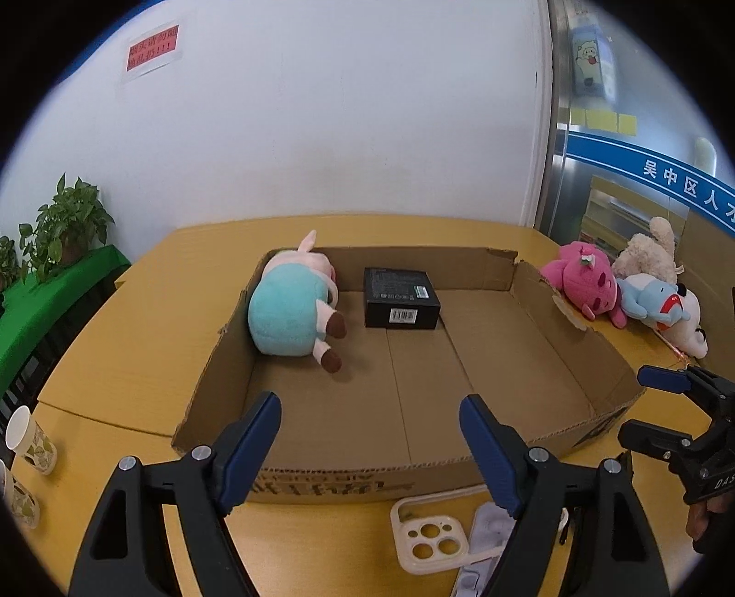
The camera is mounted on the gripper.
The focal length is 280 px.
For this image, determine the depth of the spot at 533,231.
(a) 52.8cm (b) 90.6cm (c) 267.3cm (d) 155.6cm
b
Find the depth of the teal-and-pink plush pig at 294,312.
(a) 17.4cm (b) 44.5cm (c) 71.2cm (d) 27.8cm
d
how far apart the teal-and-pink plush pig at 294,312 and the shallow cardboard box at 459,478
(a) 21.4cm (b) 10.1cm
a
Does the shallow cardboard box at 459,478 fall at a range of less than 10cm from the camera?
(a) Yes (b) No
b
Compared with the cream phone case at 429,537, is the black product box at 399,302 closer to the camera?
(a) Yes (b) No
b
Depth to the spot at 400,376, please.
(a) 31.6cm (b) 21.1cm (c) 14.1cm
a
